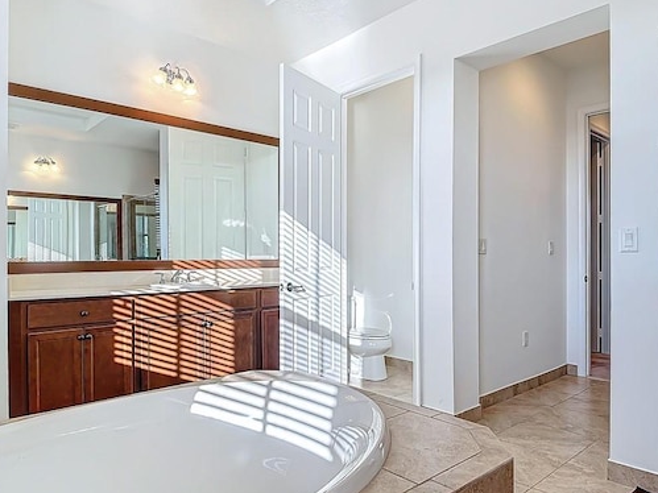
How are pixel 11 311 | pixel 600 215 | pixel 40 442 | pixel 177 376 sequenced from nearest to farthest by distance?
pixel 40 442 < pixel 11 311 < pixel 177 376 < pixel 600 215

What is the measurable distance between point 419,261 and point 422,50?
129cm

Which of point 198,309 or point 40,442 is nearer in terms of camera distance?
point 40,442

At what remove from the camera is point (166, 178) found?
3509mm

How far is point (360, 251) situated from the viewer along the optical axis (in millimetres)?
4705

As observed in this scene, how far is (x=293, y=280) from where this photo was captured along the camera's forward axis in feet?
10.8

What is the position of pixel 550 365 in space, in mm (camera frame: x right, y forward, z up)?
(1755, 4102, -950)

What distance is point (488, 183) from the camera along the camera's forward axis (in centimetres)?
347

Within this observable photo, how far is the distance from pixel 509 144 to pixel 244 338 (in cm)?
231

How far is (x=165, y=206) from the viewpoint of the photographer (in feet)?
11.4

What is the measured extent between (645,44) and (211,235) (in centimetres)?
276

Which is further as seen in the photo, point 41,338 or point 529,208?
point 529,208

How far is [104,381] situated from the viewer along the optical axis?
2687 millimetres

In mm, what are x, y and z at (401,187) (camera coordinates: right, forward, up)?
(615, 4396, 500)

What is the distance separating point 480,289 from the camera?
132 inches

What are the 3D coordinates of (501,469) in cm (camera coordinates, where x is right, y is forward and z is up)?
(43, 129, -56)

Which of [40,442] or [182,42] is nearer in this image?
[40,442]

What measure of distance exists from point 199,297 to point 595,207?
12.9 feet

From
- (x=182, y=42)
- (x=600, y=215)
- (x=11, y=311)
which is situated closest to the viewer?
(x=11, y=311)

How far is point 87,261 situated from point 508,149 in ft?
9.61

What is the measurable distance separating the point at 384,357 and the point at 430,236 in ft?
5.58

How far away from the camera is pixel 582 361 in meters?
4.27

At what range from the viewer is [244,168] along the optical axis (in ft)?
13.0
